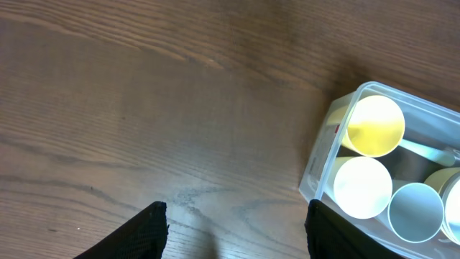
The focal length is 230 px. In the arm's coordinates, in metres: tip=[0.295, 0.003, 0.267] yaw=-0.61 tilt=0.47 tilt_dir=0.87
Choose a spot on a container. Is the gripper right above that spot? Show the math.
Container: pixel (432, 121)
Spot straight below the gripper: (222, 153)
Error right in the image ≈ 0.293 m
Error up in the image ≈ 0.052 m
Image right, in the arm's axes = (cos(yaw), sin(yaw)) = (cos(-0.61), sin(-0.61)) = (0.820, -0.573)
Image up, in the arm's axes = (-sin(yaw), cos(yaw)) = (0.573, 0.820)
Move = error right · image right + error up · image up = 0.293 · (0.820, -0.573) + 0.052 · (0.573, 0.820) = (0.270, -0.125) m
New position = tip + move = (0.295, 0.003) + (0.270, -0.125) = (0.565, -0.122) m
Length of the move = √(0.270² + (-0.125)²) = 0.298 m
Lined up (within 0.02 m)? 0.298 ≥ 0.02, so no
